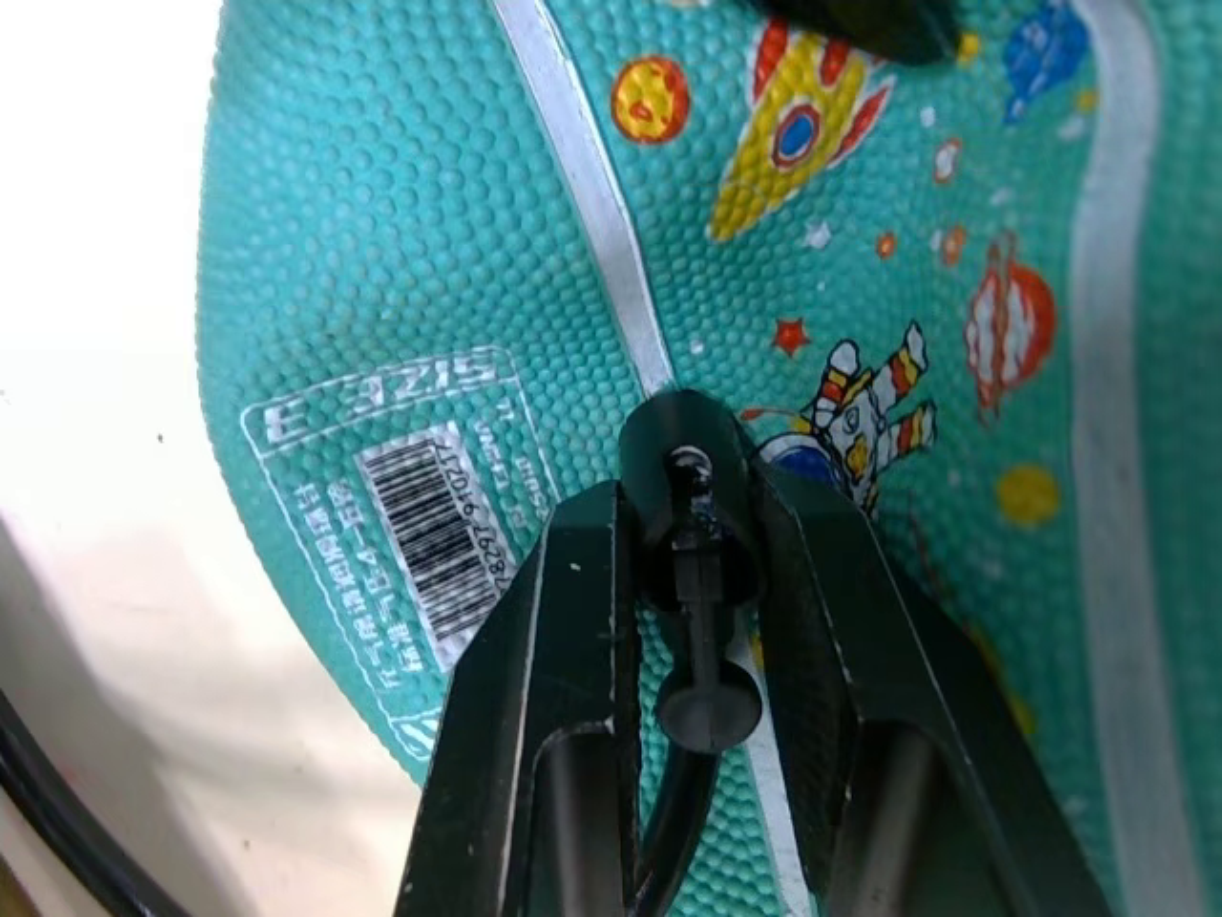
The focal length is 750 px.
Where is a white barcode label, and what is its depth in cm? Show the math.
Position in the image: (455, 562)
Edges: (399, 562), (497, 523)
Span in the image = √((497 − 399)² + (562 − 523)²) = 105 px
Real span ≈ 1.3 cm
Distance = focal length × real span ÷ span in the image = 750 × 1.3 ÷ 105 = 9.3 cm
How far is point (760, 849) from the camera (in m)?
0.102
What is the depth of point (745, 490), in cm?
9.1
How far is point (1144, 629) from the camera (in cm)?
6.1
